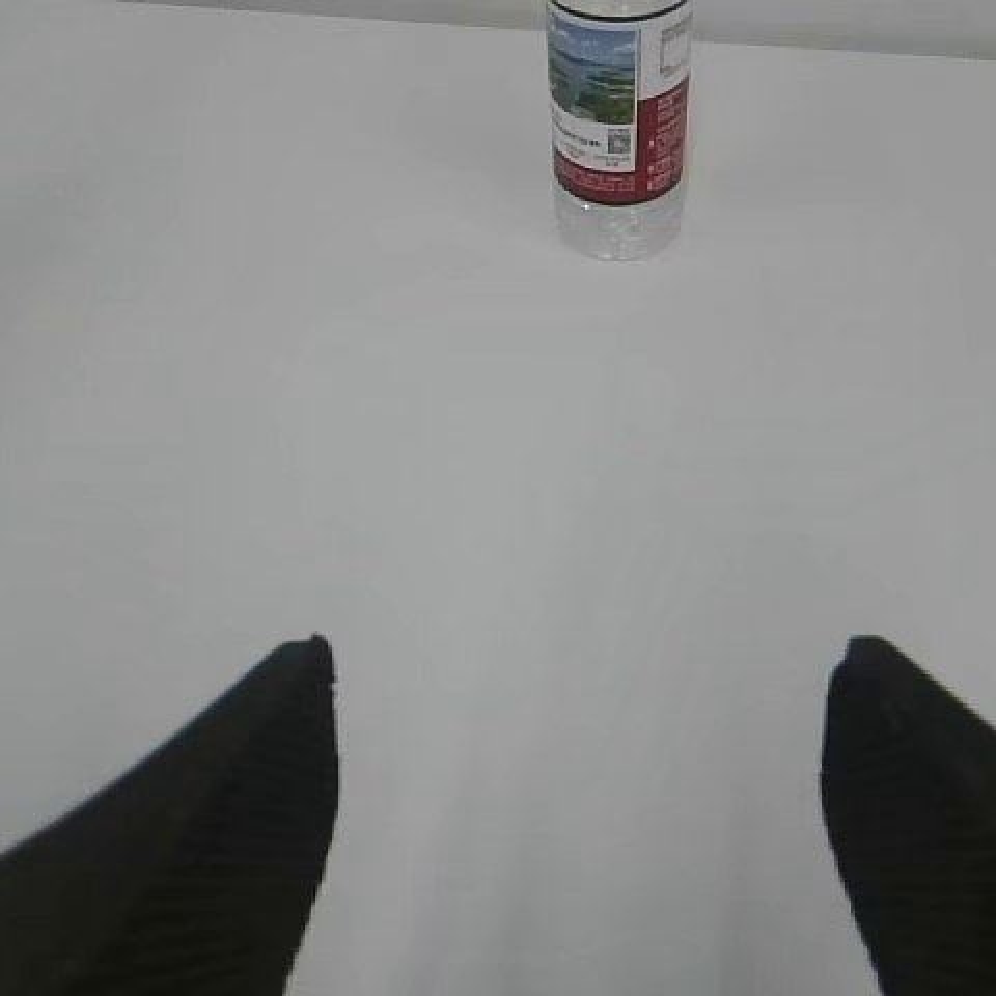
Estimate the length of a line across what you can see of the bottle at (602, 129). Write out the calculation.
Real span ≈ 5.9 cm
Opposite edges: (552, 129), (685, 129)
Span in the image = 685 - 552 = 133 px
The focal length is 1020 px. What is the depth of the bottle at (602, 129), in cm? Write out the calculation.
Depth = focal length · real span / span in the image = 1020 · 5.9 / 133 = 45.2 cm
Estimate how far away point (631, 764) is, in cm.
34.3
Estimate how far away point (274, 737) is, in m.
0.097
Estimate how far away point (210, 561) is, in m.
0.395
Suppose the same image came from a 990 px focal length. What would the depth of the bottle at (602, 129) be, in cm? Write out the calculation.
Depth = focal length · real span / span in the image = 990 · 5.9 / 133 = 43.9 cm
